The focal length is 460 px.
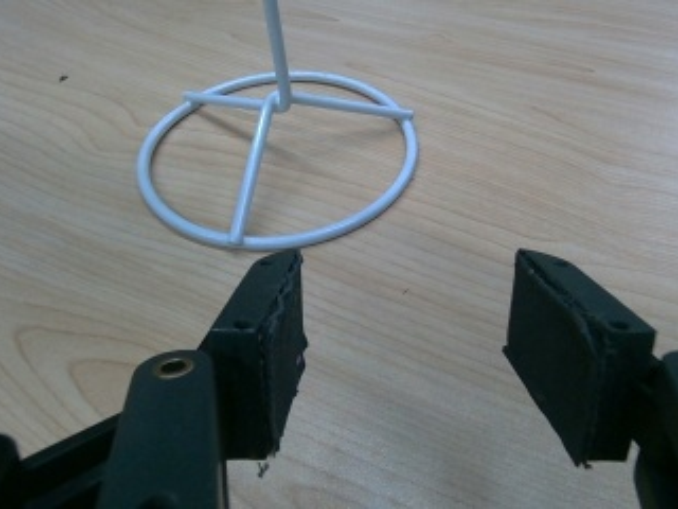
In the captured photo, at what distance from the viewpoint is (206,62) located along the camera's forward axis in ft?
0.96

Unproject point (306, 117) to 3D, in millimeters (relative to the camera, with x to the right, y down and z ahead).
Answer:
(-17, -73, 246)

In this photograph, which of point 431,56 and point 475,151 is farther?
point 431,56

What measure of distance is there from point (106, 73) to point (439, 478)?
11.45 inches

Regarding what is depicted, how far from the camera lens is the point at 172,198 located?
8.30 inches

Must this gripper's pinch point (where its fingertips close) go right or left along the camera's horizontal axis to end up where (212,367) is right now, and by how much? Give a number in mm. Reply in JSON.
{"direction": "left", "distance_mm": 35}

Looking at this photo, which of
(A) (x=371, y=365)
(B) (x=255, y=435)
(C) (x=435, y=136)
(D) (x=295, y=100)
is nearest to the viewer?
(B) (x=255, y=435)

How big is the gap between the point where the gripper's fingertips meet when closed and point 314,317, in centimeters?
6.1

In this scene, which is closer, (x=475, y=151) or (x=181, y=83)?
(x=475, y=151)

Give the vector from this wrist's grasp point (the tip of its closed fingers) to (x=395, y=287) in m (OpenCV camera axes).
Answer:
(0.005, 0.004, 0.060)

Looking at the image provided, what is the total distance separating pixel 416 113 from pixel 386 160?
4.3cm

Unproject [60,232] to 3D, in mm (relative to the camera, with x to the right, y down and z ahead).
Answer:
(-118, -9, 201)

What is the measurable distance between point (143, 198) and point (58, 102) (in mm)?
109

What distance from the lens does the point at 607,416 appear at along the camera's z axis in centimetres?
7.0

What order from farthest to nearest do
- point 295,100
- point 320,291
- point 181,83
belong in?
point 181,83
point 295,100
point 320,291

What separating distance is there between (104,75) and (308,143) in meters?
0.15

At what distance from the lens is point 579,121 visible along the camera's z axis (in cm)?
23.3

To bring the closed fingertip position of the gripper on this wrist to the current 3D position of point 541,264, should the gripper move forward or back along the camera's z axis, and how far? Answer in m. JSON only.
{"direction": "back", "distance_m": 0.022}

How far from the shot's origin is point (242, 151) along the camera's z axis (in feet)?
0.76

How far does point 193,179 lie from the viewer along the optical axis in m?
0.22

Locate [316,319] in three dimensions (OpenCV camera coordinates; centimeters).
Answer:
(-0.8, 2.3, 16.5)

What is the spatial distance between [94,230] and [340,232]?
0.344ft

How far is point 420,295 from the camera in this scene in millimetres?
169

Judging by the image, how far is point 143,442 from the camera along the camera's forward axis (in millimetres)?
55

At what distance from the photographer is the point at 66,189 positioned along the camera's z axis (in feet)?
0.72

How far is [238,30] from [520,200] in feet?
0.76

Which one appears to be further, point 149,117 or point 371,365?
point 149,117
